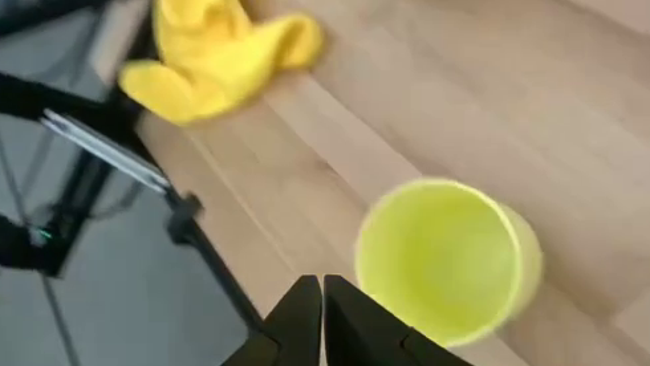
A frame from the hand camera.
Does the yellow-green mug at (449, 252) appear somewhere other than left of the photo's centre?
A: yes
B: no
A: yes
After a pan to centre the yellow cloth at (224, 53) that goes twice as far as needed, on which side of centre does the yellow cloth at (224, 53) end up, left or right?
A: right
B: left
A: right
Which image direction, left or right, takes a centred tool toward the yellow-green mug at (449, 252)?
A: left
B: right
B: right
